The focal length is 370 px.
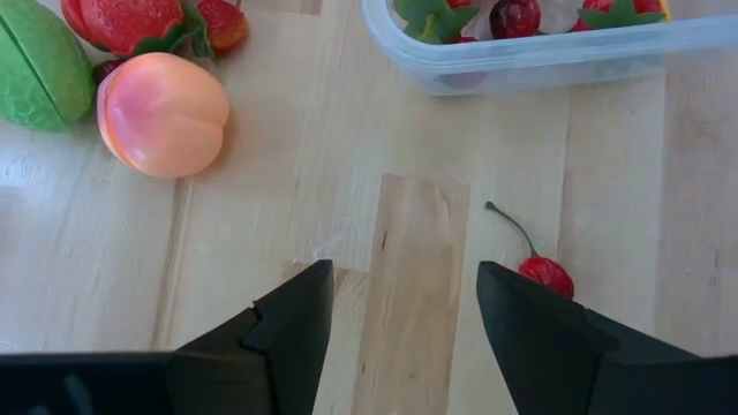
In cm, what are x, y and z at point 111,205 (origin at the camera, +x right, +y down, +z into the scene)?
(-13.3, -0.3, 18.9)

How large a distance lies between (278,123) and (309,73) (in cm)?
3.1

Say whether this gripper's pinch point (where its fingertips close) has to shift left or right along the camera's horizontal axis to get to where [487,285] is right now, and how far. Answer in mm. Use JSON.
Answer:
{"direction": "right", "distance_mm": 21}

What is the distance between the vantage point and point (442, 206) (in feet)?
0.598

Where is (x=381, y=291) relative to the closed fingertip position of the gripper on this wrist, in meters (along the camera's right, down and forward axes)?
(-0.006, 0.019, 0.069)

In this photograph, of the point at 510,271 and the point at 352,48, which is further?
the point at 352,48

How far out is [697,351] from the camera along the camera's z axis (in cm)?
17.0

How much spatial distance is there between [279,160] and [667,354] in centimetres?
16.7

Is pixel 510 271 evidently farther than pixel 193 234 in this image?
No

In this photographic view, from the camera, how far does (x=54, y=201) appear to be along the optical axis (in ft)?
0.623

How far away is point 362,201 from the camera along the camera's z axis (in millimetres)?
184

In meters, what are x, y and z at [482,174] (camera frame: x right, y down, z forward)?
(0.054, -0.018, 0.183)

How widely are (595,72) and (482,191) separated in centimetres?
7.9

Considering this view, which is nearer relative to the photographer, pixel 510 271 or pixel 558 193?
pixel 510 271

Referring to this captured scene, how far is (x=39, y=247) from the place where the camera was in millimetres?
187

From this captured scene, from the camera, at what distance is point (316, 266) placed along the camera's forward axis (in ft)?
0.329

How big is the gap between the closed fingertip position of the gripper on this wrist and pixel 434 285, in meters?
0.073

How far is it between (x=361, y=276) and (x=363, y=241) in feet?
0.055

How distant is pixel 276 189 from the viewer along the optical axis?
0.186 metres

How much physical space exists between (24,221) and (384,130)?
190mm

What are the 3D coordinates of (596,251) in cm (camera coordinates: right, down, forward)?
(10.7, 1.9, 17.7)

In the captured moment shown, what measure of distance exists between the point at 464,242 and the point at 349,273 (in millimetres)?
57

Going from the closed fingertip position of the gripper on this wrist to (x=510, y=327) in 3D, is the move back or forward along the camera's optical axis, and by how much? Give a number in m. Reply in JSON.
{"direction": "back", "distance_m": 0.024}

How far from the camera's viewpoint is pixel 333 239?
0.599 ft

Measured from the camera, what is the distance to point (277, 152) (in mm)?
188
